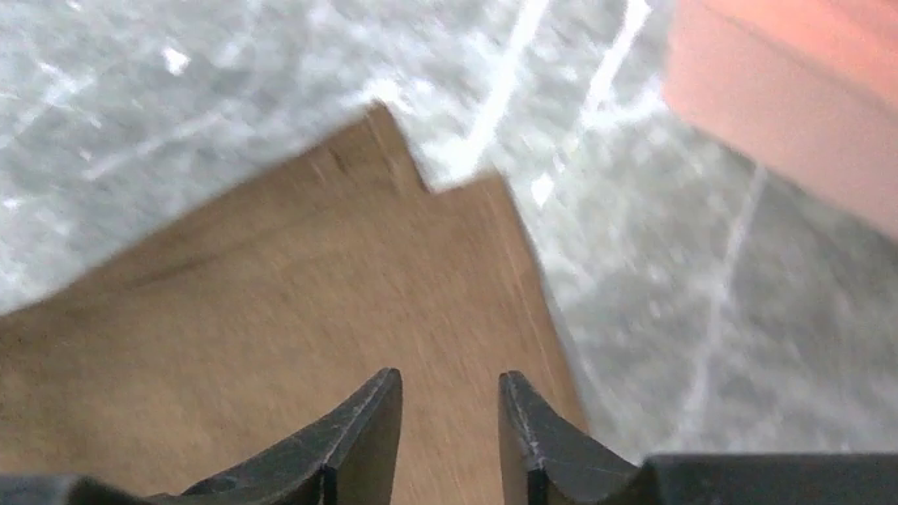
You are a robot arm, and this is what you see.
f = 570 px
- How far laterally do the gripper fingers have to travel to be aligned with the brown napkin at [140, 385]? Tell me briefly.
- 14.3 centimetres left or so.
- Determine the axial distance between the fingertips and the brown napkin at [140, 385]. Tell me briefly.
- About 5.5 centimetres along the axis.
